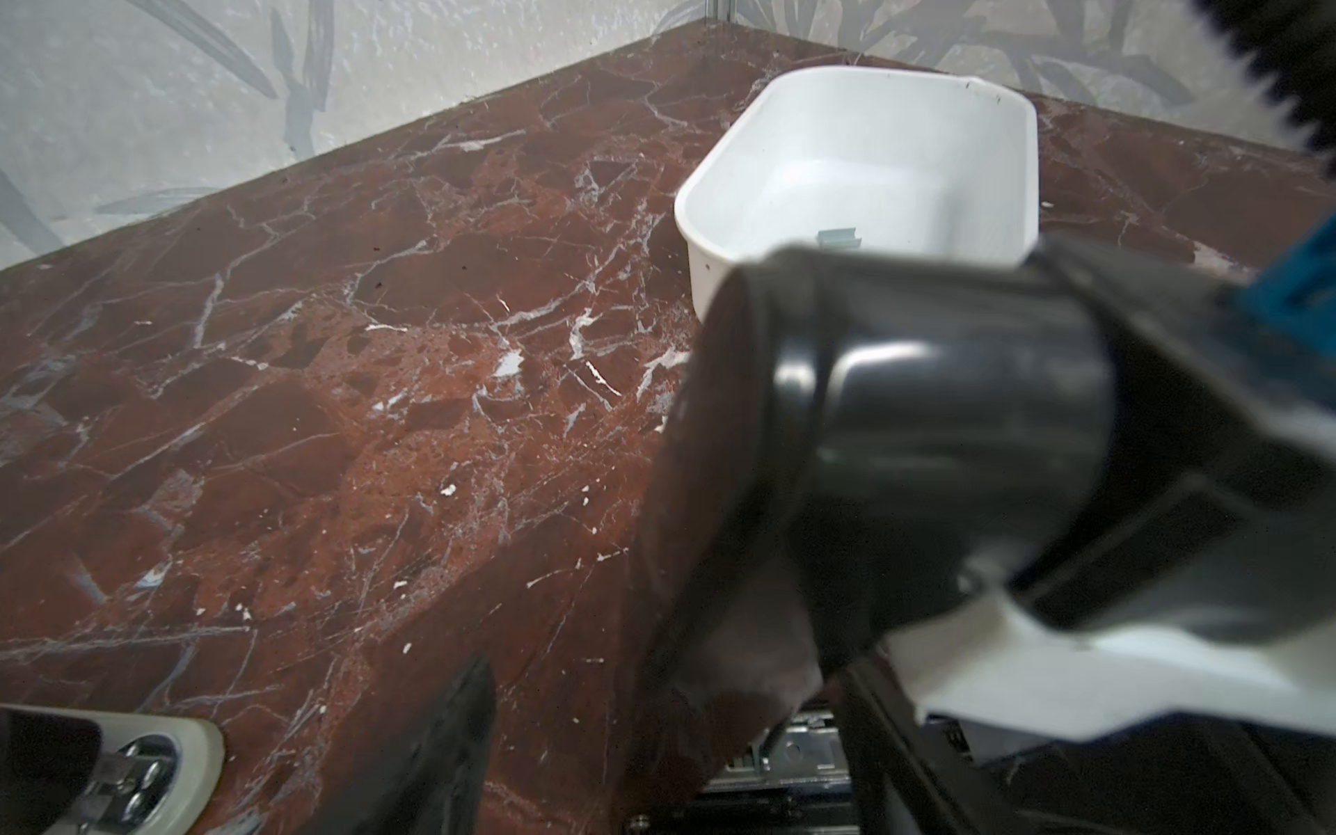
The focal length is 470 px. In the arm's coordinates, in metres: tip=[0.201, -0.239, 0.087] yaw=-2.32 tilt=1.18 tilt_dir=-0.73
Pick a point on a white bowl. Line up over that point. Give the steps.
White bowl: at (897, 154)
Where the gripper would land: (675, 752)
Gap right in the image ≈ 0.177 m
Gap up in the image ≈ 0.344 m
Image right, in the arm's axes = (cos(yaw), sin(yaw)) = (cos(-2.32), sin(-2.32)) = (-0.681, -0.732)
Image up, in the arm's axes = (-sin(yaw), cos(yaw)) = (0.732, -0.681)
Move = gap right × image right + gap up × image up = 0.177 × (-0.681, -0.732) + 0.344 × (0.732, -0.681) = (0.131, -0.364) m
Target = tip + move = (0.201, -0.239) + (0.131, -0.364) = (0.332, -0.603) m
Distance to move = √(0.131² + (-0.364)²) = 0.387 m
Already lined up (within 0.02 m)? 0.387 ≥ 0.02, so no
